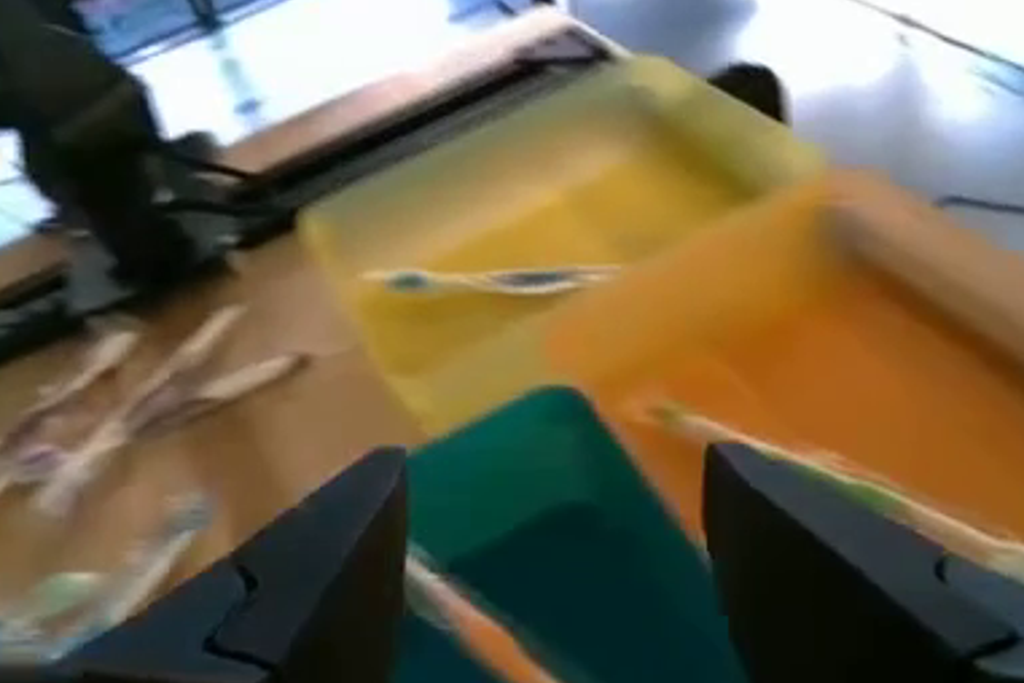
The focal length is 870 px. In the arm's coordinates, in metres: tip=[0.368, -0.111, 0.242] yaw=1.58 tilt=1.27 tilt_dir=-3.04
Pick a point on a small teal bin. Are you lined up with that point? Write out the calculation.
Small teal bin: at (544, 528)
Where the gripper would land if lowered straight down: below the image
Offset right in the image ≈ -0.053 m
Offset up in the image ≈ 0.178 m
Image right, in the arm's axes = (cos(yaw), sin(yaw)) = (cos(1.58), sin(1.58)) = (-0.009, 1.000)
Image up, in the arm's axes = (-sin(yaw), cos(yaw)) = (-1.000, -0.009)
Move = offset right · image right + offset up · image up = -0.053 · (-0.009, 1.000) + 0.178 · (-1.000, -0.009) = (-0.178, -0.055) m
Target = tip + move = (0.368, -0.111) + (-0.178, -0.055) = (0.190, -0.166) m
Distance to move = √((-0.178)² + (-0.055)²) = 0.186 m
Lined up (within 0.02 m)? 0.186 ≥ 0.02, so no
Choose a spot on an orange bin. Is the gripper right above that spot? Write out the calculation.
Orange bin: at (837, 324)
Where the gripper would land if lowered straight down: below the image
Offset right in the image ≈ 0.105 m
Offset up in the image ≈ 0.274 m
Image right, in the arm's axes = (cos(yaw), sin(yaw)) = (cos(1.58), sin(1.58)) = (-0.009, 1.000)
Image up, in the arm's axes = (-sin(yaw), cos(yaw)) = (-1.000, -0.009)
Move = offset right · image right + offset up · image up = 0.105 · (-0.009, 1.000) + 0.274 · (-1.000, -0.009) = (-0.275, 0.103) m
Target = tip + move = (0.368, -0.111) + (-0.275, 0.103) = (0.093, -0.008) m
Distance to move = √((-0.275)² + 0.103²) = 0.294 m
Lined up (within 0.02 m)? 0.294 ≥ 0.02, so no
